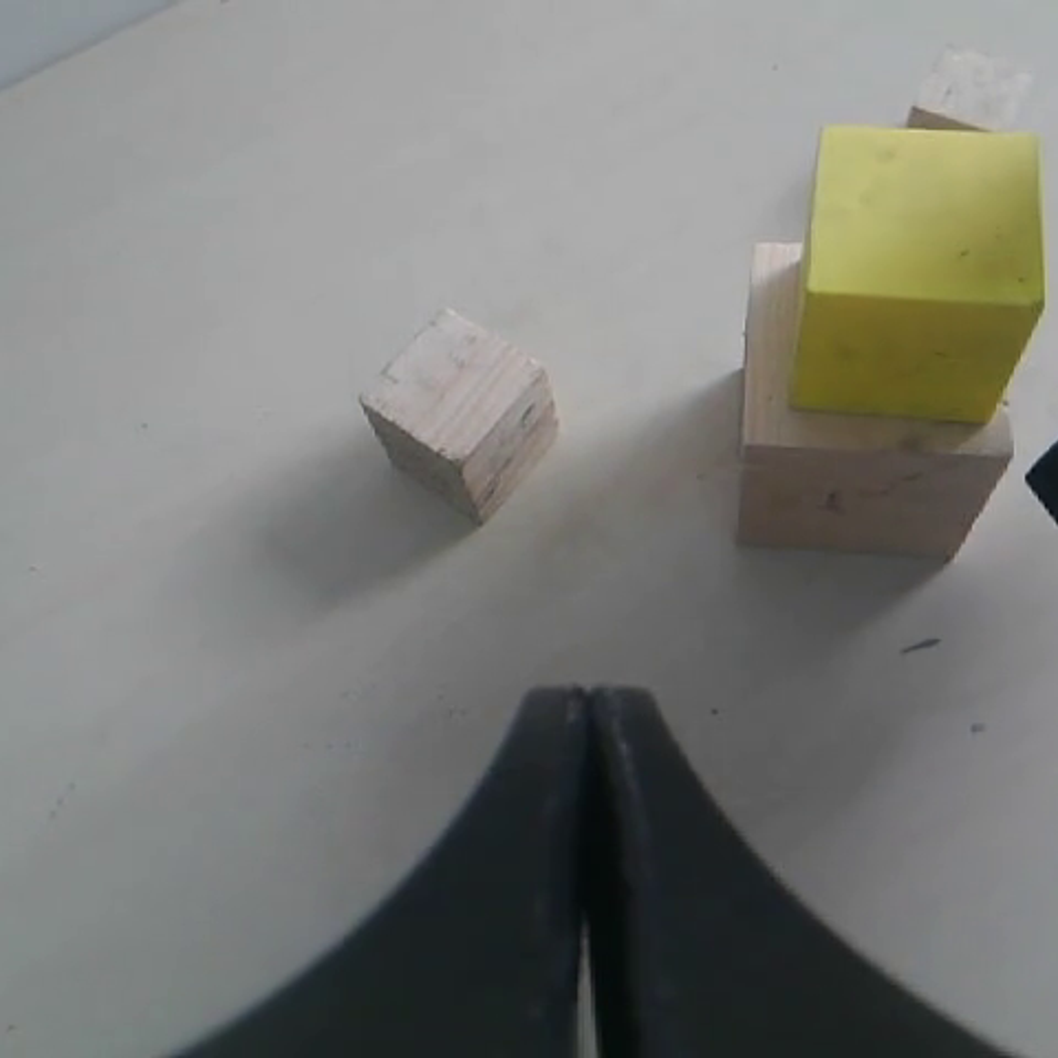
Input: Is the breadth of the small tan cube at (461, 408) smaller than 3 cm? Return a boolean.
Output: false
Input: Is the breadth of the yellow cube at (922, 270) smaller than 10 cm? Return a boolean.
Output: true
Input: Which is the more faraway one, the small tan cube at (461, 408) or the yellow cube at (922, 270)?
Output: the small tan cube
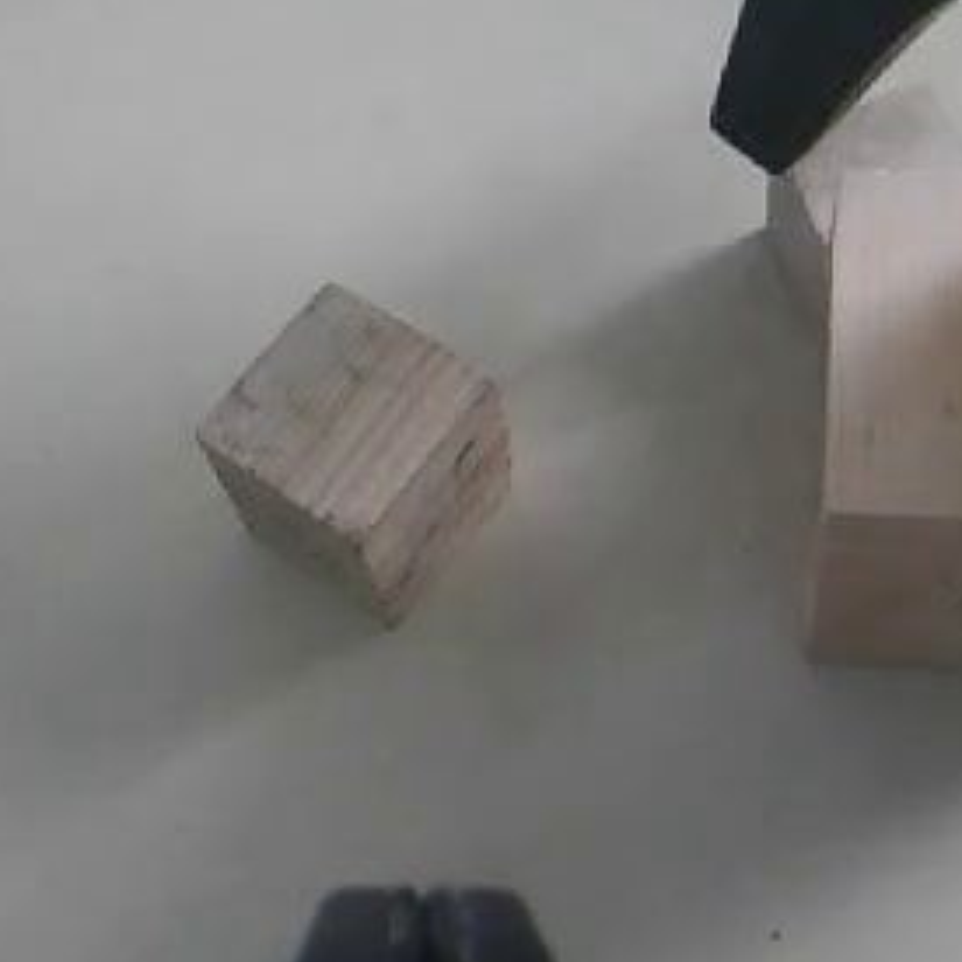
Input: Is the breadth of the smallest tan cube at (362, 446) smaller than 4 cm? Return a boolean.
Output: false
